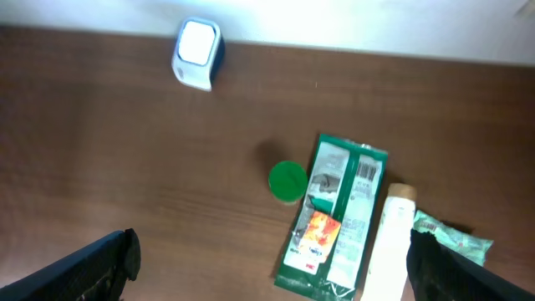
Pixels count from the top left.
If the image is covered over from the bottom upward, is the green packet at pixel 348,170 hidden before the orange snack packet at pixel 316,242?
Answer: no
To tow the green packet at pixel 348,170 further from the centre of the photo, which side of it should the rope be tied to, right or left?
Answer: right
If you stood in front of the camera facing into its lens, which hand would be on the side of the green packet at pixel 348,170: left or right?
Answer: left
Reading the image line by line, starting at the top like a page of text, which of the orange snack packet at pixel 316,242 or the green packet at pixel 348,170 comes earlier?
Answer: the green packet
